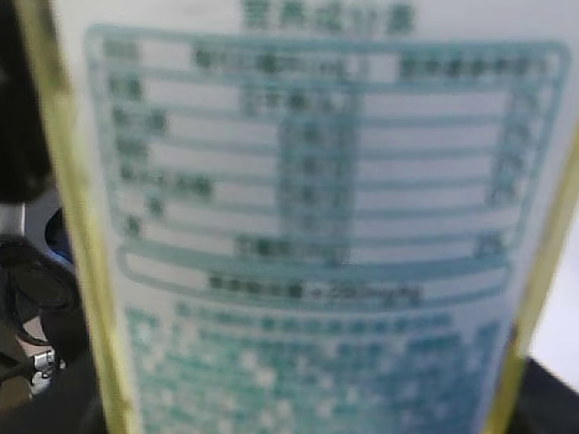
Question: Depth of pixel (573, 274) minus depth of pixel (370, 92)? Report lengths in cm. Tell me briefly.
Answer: Around 43.2cm deeper.

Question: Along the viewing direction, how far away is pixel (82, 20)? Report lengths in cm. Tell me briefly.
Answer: 4.4cm, roughly.

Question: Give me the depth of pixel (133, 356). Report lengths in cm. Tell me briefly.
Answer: Looks like 6.3cm.

